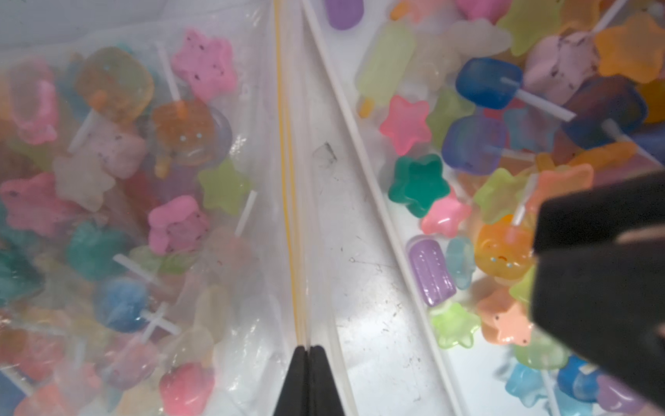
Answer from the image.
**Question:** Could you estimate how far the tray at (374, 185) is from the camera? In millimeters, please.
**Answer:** 110 millimeters, roughly.

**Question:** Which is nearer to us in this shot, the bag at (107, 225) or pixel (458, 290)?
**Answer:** Going with the bag at (107, 225).

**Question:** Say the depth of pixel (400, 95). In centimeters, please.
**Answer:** 11.1 centimeters from the camera.

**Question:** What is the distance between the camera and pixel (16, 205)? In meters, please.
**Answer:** 0.089 meters or so.

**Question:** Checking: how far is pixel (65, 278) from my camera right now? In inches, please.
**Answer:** Roughly 3.8 inches from the viewpoint.

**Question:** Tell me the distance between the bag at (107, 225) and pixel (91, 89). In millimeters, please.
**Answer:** Best guess: 49 millimeters.

